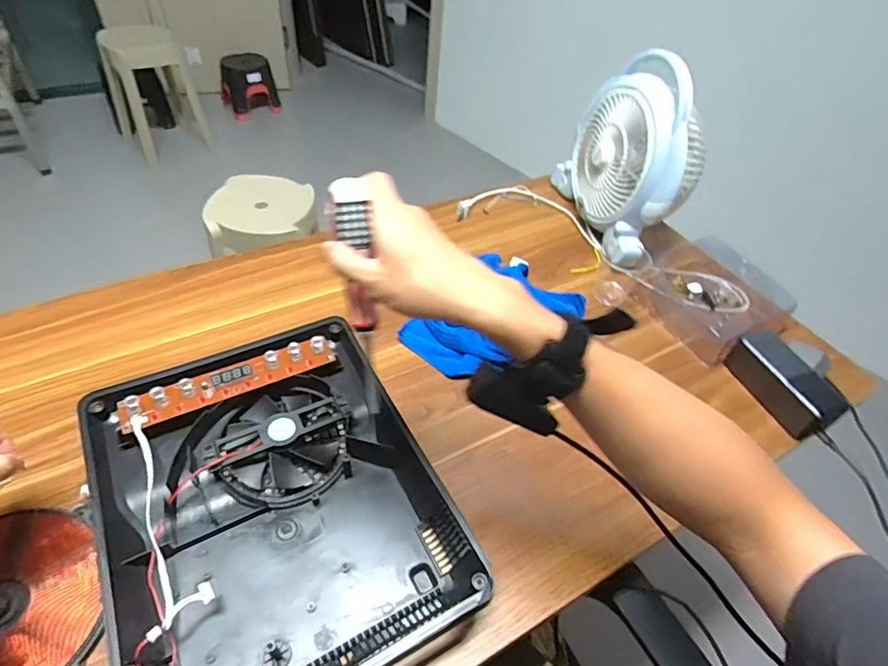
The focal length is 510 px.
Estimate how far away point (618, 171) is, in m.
0.719
